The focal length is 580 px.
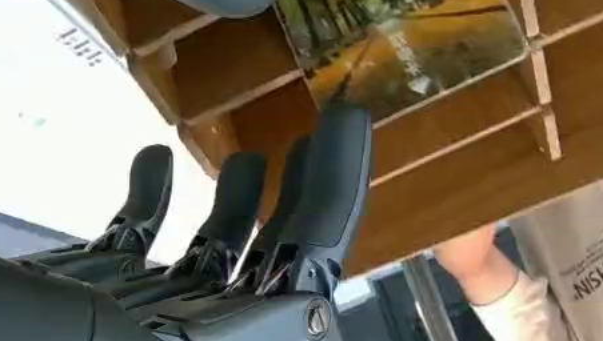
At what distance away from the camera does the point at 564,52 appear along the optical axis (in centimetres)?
22.1

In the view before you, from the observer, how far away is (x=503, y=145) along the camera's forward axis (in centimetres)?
21.4

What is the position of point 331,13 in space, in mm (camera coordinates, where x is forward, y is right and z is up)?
(162, 8, 44)

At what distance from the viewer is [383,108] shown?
0.158 metres

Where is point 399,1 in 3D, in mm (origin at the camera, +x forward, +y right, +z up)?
(157, 26, 45)

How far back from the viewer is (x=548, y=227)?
87.0 cm

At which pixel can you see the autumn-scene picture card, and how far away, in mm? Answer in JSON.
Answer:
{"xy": [404, 13], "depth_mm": 157}

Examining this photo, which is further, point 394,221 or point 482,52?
point 394,221

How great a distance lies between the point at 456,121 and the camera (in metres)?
0.192

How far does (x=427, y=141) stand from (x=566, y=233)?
0.751 m

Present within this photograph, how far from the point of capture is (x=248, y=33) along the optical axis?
7.02 inches

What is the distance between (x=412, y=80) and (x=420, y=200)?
0.234 feet

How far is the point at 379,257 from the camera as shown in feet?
0.699

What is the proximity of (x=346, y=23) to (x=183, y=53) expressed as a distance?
0.055 m

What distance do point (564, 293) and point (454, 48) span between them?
78.3 centimetres

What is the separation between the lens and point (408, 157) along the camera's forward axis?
0.192 metres
